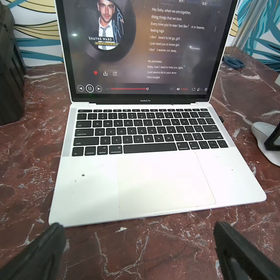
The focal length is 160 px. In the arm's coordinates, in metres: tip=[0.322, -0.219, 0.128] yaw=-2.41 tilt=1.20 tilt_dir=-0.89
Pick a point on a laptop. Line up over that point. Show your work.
Laptop: at (157, 179)
Spot straight below the gripper: (125, 256)
Gap right in the image ≈ 0.042 m
Gap up in the image ≈ 0.090 m
Image right, in the arm's axes = (cos(yaw), sin(yaw)) = (cos(-2.41), sin(-2.41)) = (-0.744, -0.668)
Image up, in the arm's axes = (-sin(yaw), cos(yaw)) = (0.668, -0.744)
Move = gap right * image right + gap up * image up = 0.042 * (-0.744, -0.668) + 0.090 * (0.668, -0.744) = (0.029, -0.095) m
Target = tip + move = (0.322, -0.219) + (0.029, -0.095) = (0.351, -0.314) m
Distance to move = sqrt(0.029^2 + (-0.095)^2) = 0.099 m
Already lined up (within 0.02 m)? 0.099 >= 0.02, so no
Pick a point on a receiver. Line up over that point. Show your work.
Receiver: at (221, 119)
Spot straight below the gripper: (125, 256)
Gap right in the image ≈ 0.196 m
Gap up in the image ≈ 0.233 m
Image right, in the arm's axes = (cos(yaw), sin(yaw)) = (cos(-2.41), sin(-2.41)) = (-0.744, -0.668)
Image up, in the arm's axes = (-sin(yaw), cos(yaw)) = (0.668, -0.744)
Move = gap right * image right + gap up * image up = 0.196 * (-0.744, -0.668) + 0.233 * (0.668, -0.744) = (0.010, -0.304) m
Target = tip + move = (0.322, -0.219) + (0.010, -0.304) = (0.332, -0.523) m
Distance to move = sqrt(0.010^2 + (-0.304)^2) = 0.304 m
Already lined up (within 0.02 m)? 0.304 >= 0.02, so no
